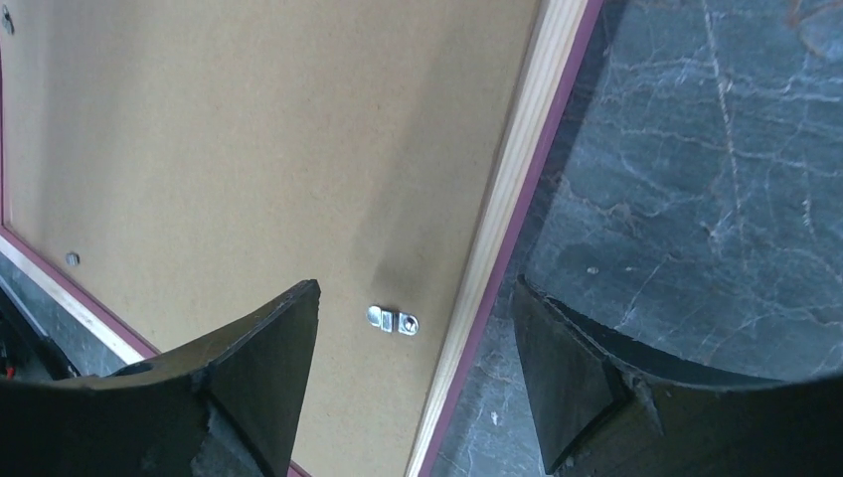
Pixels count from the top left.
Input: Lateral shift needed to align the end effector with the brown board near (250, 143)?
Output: That's 0.078 meters left.
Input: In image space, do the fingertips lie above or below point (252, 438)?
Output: The fingertips appear above point (252, 438) in the picture.
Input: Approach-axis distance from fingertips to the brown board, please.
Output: 0.080 meters forward.
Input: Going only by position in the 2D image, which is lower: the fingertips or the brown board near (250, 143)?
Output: The fingertips are lower in the 2D image.
